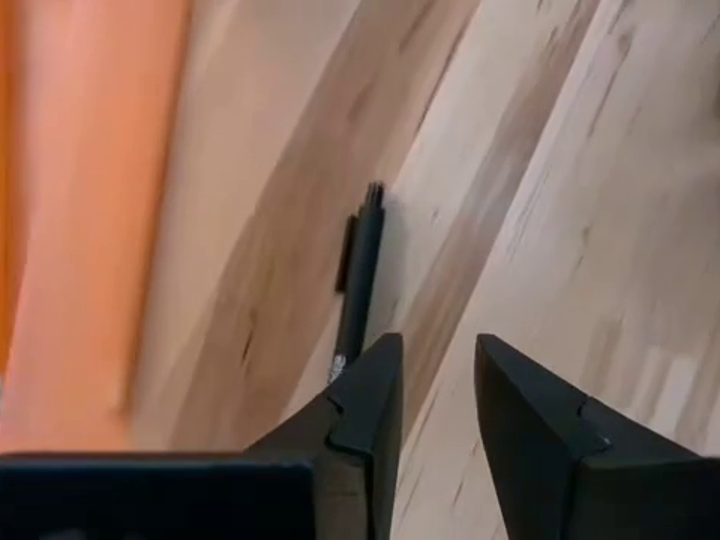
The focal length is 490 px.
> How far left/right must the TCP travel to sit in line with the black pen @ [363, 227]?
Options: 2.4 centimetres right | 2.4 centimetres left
2.4 centimetres left
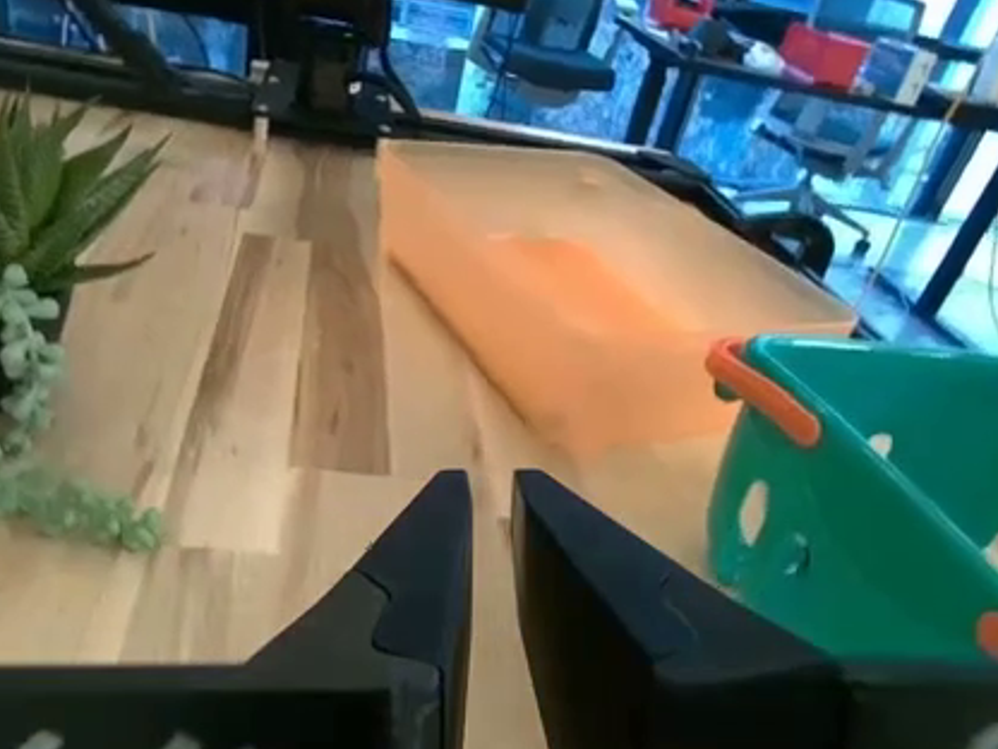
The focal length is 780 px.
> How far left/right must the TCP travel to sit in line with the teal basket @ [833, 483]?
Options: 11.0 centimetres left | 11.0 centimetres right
11.0 centimetres right
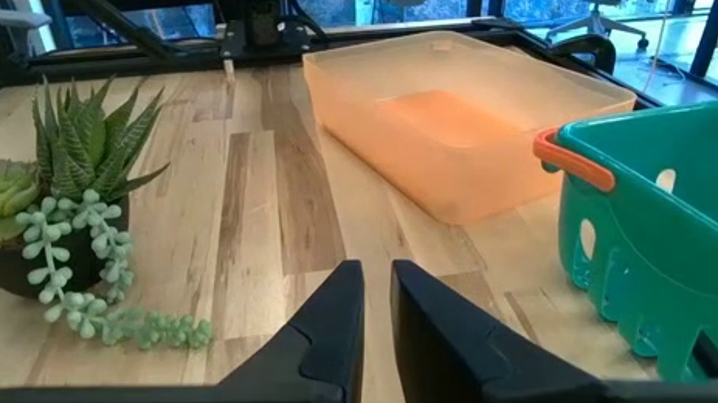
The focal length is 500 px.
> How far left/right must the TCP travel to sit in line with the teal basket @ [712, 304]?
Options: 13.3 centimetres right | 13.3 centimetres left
13.3 centimetres right
